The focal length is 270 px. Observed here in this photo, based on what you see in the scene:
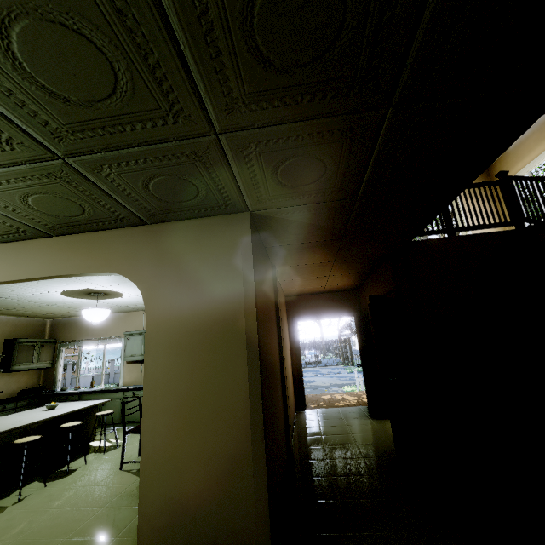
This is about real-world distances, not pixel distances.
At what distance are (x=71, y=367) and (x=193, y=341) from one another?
1278 inches

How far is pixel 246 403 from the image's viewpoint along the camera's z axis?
2.17 metres

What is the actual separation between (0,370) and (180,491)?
278 inches

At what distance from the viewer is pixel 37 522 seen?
2820 mm

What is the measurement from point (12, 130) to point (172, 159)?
2.69 ft

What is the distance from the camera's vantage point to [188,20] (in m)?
1.05

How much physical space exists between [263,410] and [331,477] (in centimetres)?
187

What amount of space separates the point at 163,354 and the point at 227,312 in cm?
65

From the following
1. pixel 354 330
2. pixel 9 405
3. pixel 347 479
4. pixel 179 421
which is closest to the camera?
pixel 179 421

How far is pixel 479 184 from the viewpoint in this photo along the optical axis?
458cm

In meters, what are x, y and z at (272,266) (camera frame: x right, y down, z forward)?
(0.01, -0.10, 4.36)

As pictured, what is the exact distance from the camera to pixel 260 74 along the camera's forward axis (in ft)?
4.23

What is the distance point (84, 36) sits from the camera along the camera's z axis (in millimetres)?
1079

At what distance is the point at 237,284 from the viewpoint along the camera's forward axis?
2.42m

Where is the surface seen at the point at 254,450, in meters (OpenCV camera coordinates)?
(-0.14, 1.35, 2.08)

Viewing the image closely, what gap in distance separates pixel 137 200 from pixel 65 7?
4.45 ft

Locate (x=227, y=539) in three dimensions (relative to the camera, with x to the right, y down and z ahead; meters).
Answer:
(-0.32, 1.92, 1.96)

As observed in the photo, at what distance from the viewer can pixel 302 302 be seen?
7203mm

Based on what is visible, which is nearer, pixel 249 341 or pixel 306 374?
pixel 249 341

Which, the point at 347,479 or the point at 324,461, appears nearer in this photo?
the point at 347,479

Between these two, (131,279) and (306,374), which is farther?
(306,374)

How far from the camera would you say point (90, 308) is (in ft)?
16.4

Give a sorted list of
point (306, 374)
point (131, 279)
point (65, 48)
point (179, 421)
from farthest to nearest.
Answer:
point (306, 374) → point (131, 279) → point (179, 421) → point (65, 48)
